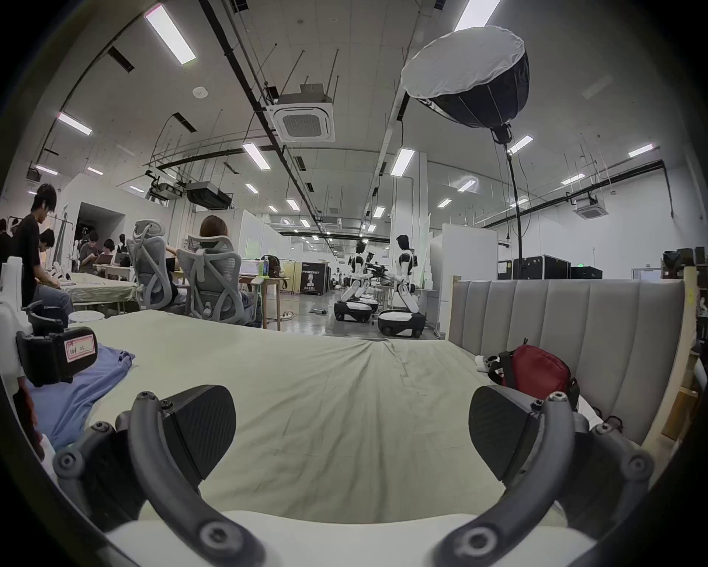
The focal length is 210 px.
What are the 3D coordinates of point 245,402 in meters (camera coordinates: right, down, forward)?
(-0.258, 0.281, 0.402)

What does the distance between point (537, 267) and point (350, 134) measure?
5.62 meters

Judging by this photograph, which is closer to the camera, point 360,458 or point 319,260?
point 360,458

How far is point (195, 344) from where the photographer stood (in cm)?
67.1

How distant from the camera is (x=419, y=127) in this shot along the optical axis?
4434 millimetres

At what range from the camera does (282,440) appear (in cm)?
30.6

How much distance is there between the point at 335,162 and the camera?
6.33 m

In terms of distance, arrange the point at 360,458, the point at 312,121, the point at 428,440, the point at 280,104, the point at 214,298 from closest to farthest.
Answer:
1. the point at 360,458
2. the point at 428,440
3. the point at 214,298
4. the point at 280,104
5. the point at 312,121

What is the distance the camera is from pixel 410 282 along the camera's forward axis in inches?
139.47

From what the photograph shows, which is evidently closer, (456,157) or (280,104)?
(280,104)

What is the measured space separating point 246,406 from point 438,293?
3221 millimetres

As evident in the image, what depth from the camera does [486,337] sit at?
2.541 ft

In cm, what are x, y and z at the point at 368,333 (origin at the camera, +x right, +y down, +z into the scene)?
(22.1, 77.9, 321.9)

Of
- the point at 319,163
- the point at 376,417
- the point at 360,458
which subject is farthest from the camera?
the point at 319,163

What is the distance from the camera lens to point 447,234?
303.6cm

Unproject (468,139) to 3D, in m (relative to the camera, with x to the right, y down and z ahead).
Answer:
(3.199, -4.043, 4.419)

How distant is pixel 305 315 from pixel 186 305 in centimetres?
291.2

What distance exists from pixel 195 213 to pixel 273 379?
8.48 metres

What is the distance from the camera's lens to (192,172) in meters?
5.28

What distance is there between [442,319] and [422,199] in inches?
170.74

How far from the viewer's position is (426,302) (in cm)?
374.5

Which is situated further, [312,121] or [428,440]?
[312,121]

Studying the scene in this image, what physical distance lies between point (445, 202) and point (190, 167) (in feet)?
30.70
